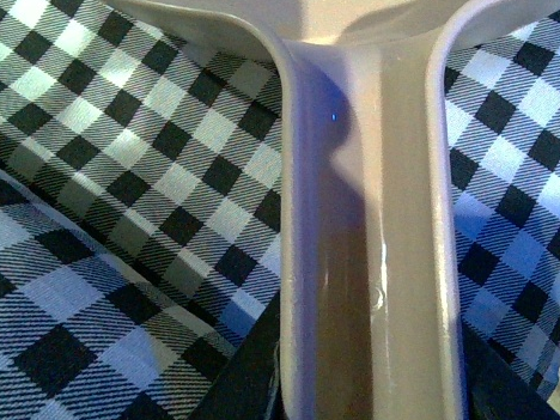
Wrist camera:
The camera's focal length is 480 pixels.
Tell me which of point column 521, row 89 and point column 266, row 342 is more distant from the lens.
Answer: Point column 521, row 89.
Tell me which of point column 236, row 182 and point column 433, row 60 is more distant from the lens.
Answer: Point column 236, row 182.
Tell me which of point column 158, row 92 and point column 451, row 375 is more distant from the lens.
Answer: Point column 158, row 92.
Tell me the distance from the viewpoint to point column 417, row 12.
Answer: About 14.7 centimeters.
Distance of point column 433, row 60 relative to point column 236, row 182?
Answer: About 8.1 centimeters.
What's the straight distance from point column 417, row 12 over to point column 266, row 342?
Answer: About 11.7 centimeters.
